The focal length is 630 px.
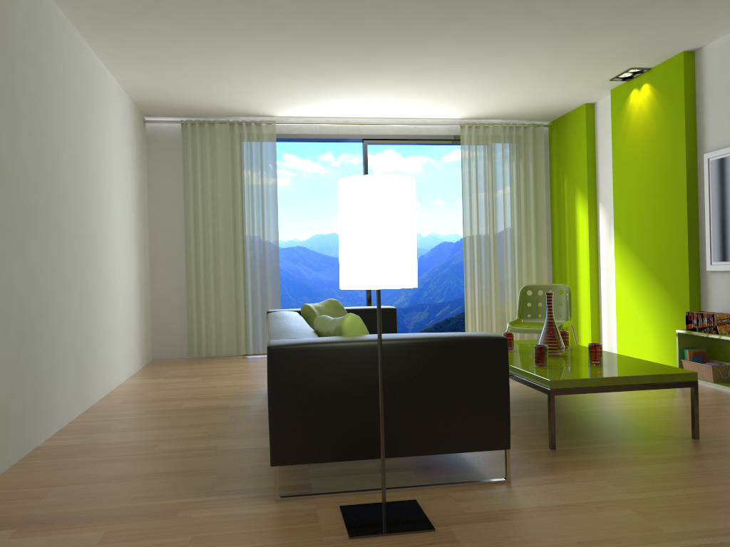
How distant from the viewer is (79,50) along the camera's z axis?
444cm

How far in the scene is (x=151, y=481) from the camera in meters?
2.81

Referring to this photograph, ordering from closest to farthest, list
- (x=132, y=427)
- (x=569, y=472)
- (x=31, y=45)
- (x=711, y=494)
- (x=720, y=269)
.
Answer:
(x=711, y=494) < (x=569, y=472) < (x=31, y=45) < (x=132, y=427) < (x=720, y=269)

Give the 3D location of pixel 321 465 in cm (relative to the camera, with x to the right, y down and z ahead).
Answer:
(-21, 91, 298)

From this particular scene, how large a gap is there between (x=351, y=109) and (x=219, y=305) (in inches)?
101

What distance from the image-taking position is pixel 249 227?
274 inches

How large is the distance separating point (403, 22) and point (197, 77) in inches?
80.5

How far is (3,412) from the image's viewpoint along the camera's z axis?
3.02 m

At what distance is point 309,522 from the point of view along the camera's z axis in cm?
230

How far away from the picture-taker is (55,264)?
3.81 m

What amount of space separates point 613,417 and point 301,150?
34.6 ft

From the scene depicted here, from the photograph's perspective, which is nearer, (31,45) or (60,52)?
(31,45)

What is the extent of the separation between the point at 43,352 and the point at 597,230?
17.8 ft

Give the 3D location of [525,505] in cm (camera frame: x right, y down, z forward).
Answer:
(61, 89, 242)

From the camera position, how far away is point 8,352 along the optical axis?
3.09 meters

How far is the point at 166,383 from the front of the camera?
17.6 feet

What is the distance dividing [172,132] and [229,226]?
122cm

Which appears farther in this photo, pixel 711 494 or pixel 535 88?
pixel 535 88

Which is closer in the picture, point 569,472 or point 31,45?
point 569,472

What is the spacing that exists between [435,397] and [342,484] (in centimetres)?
56

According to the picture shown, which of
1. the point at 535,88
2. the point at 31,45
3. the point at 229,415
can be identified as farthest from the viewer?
the point at 535,88

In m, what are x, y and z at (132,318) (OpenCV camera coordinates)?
(-2.18, 0.42, 5.95)

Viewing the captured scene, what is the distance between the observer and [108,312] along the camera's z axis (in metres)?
5.06
